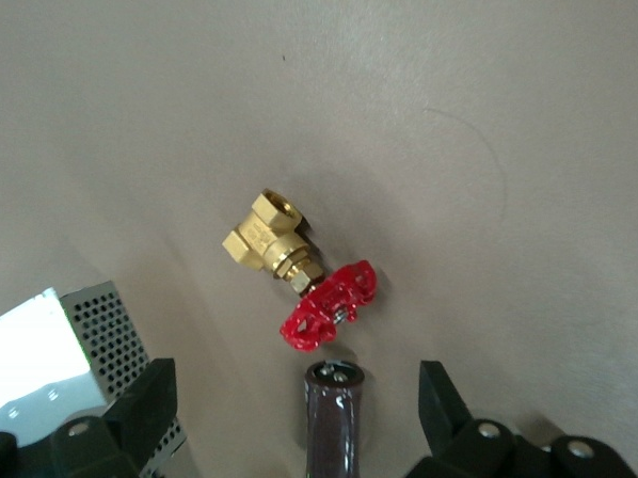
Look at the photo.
Determine where the red handle lies with respect to the gripper's fingertips, reporting x, y, z in centimeters with camera axes x right, y down, z forward. Answer: (0.8, -2.7, 0.5)
Find the displacement vector from the gripper fingertips to the capacitor, in centimeters, with components along the camera axes, x right, y down, z forward. Answer: (1.5, 3.2, 3.6)
